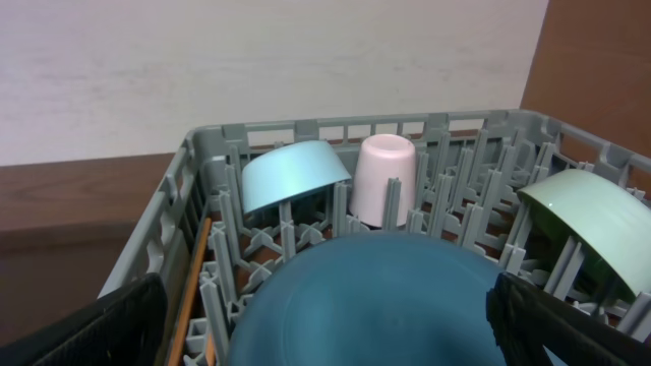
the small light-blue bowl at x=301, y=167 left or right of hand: Left
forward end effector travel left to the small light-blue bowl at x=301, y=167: 210 mm
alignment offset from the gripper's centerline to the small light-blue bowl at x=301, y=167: 21 mm left, 43 mm down
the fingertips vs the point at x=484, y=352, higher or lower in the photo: Higher
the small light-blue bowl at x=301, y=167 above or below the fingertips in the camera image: Above
